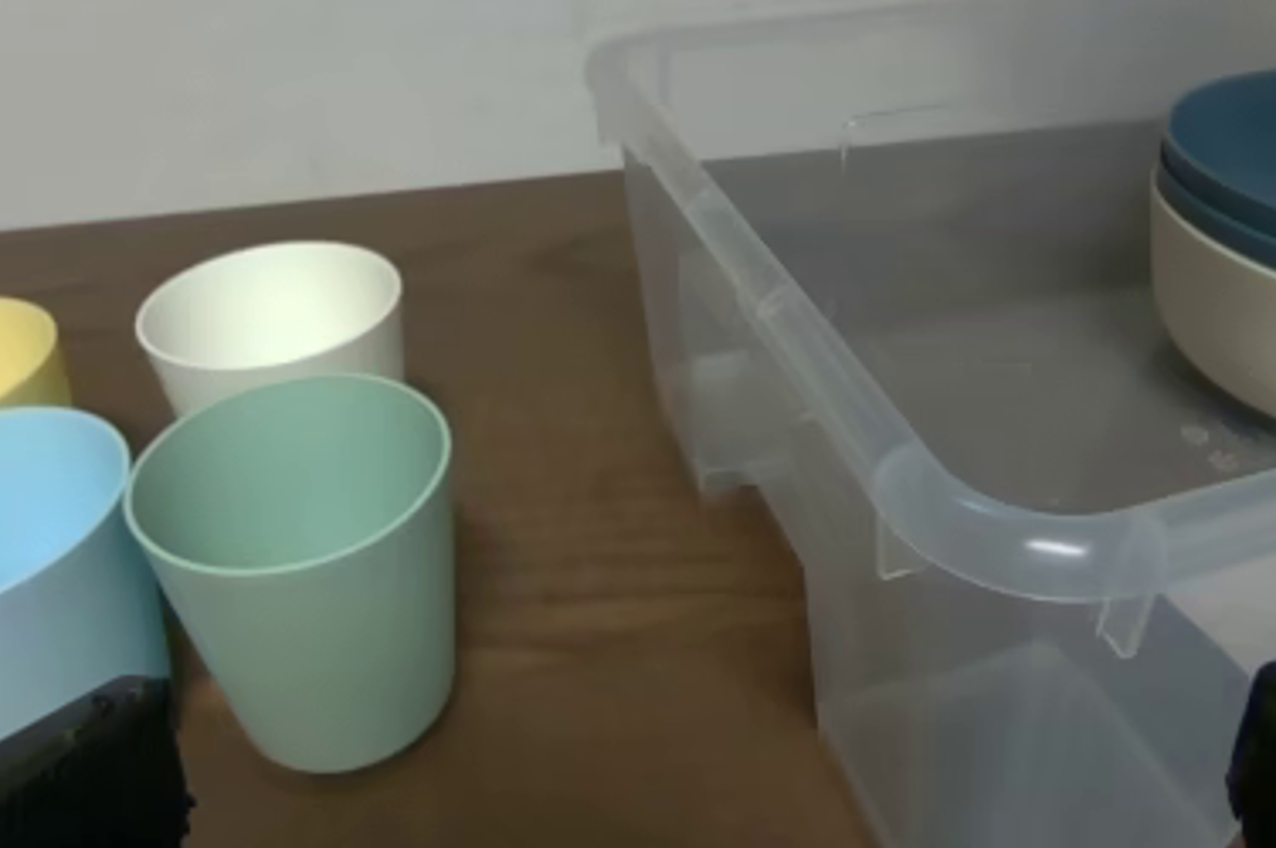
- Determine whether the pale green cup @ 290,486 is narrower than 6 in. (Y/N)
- Y
